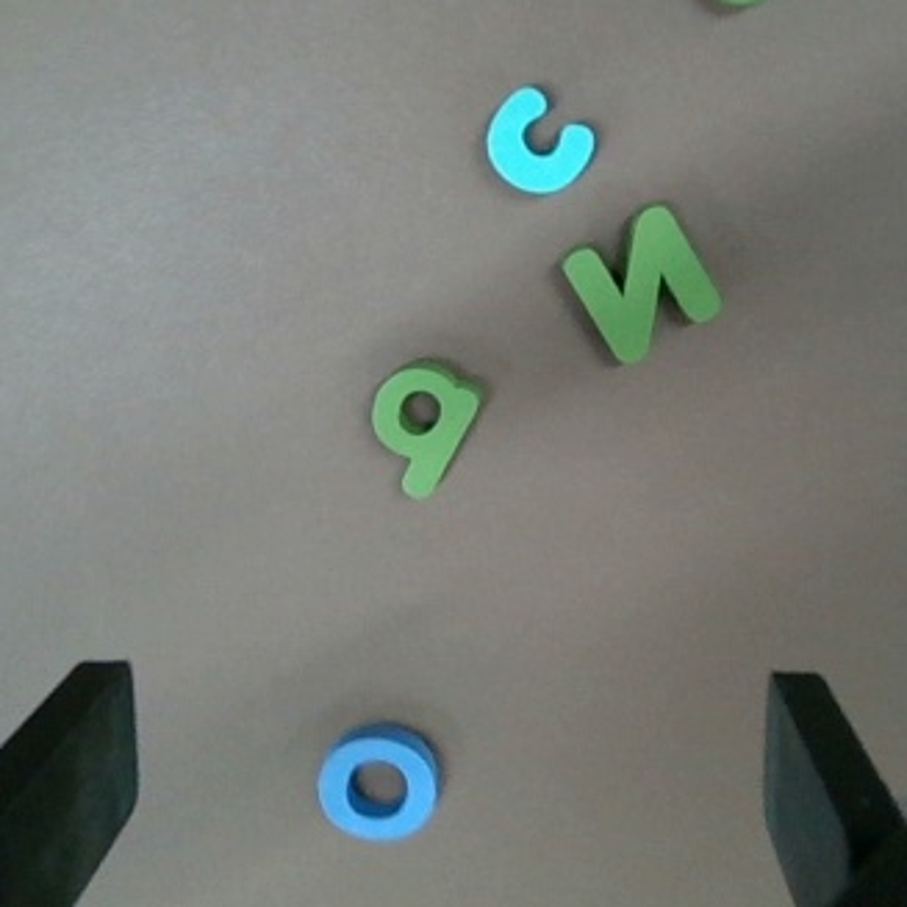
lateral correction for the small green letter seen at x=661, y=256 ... Right
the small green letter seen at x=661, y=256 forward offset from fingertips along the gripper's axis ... 107 millimeters
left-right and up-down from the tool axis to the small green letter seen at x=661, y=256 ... 45 millimeters right, 68 millimeters up
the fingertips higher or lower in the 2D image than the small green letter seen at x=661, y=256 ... Lower
